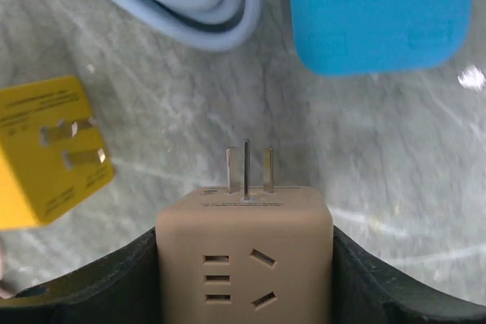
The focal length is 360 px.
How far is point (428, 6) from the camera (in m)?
0.128
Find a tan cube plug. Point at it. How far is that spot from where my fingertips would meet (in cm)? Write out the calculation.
Where the fingertips would meet: at (252, 230), depth ≈ 14.9 cm
Tan cube plug: at (245, 237), depth ≈ 10.8 cm
Forward = object depth − fingertip depth = 10.8 − 14.9 = -4.1 cm
Right of the fingertips ≈ 0.0 cm
Down from the fingertips ≈ -0.3 cm
Straight-line distance = √(forward² + right² + down²) = √((-4.1)² + 0.0² + (-0.3)²) = 4.1 cm
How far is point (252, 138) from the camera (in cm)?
18.1
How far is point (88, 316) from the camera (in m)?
0.074
